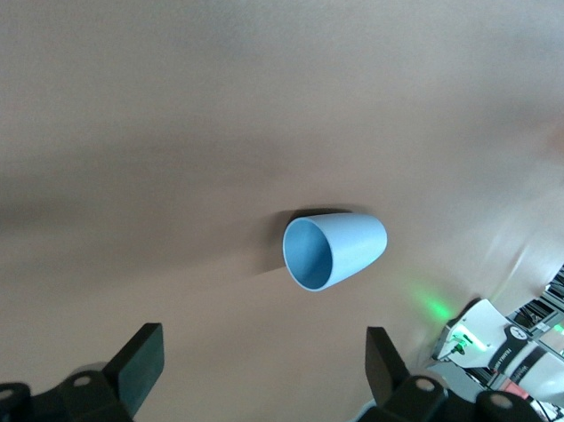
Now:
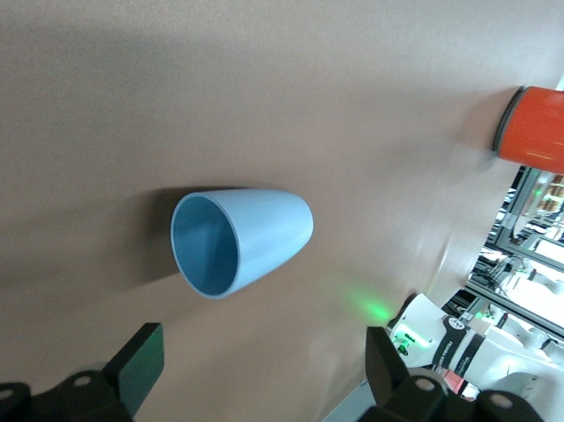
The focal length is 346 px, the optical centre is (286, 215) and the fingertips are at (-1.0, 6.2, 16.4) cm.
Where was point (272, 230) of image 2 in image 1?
[356, 246]
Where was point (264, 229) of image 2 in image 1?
[351, 245]
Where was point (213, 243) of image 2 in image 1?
[313, 251]
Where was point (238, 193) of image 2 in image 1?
[333, 216]
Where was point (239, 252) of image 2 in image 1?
[333, 261]
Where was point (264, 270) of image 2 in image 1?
[349, 273]
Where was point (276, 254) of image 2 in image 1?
[358, 262]
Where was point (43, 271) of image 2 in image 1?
[207, 262]
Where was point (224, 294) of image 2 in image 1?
[319, 289]
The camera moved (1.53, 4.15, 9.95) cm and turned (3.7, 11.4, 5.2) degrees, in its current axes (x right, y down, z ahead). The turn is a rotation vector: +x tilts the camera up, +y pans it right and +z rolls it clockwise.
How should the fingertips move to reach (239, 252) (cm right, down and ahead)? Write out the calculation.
In image 1: (333, 261)
Lens distortion: small
Corrected for the turn = (333, 261) rotated by (-3.7, -11.4, -5.2) degrees = (269, 282)
Shift in x = 269 − 239 = 30 px
Pixels from centre = 269 − 286 = -17 px
Depth = (focal length × move right − pixels from centre × move ahead) / shift = (346 × 1.53 − (-17) × 9.95) / 30 = (529.38 − (-169.15)) / 30 = 698.53 / 30 = 23.3 cm
Right of the camera = (x − centre x) × depth / focal length = (239 − 286) × 23.3 / 346 = -3.2 cm
Down from the camera = (y − centre y) × depth / focal length = (252 − 215) × 23.3 / 346 = 2.5 cm
Offset = (right, down, depth) − fingertips = (-3.2, 2.5, 23.3) − (-1.0, 6.2, 16.4) = (-2.2, -3.7, 6.9) cm
If I closed now, would that point be between the fingertips? no
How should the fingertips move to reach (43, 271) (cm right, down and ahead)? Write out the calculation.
In image 1: (207, 262)
Lens distortion: small
Corrected for the turn = (207, 262) rotated by (-3.7, -11.4, -5.2) degrees = (135, 300)
Shift in x = 135 − 43 = 92 px
Pixels from centre = 135 − 286 = -151 px
Depth = (focal length × move right − pixels from centre × move ahead) / shift = (346 × 1.53 − (-151) × 9.95) / 92 = (529.38 − (-1502.45)) / 92 = 2031.83 / 92 = 22.1 cm
Right of the camera ≈ -15.7 cm
Down from the camera ≈ 3.6 cm
Offset = (right, down, depth) − fingertips = (-15.7, 3.6, 22.1) − (-1.0, 6.2, 16.4) = (-14.7, -2.6, 5.7) cm
If I closed now, would that point be between the fingertips? no
